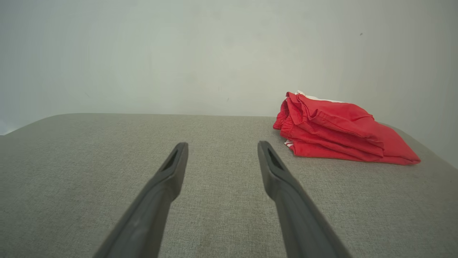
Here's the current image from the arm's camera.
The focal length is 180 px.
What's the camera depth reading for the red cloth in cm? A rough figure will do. around 27 cm
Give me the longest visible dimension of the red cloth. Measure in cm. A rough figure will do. around 21 cm
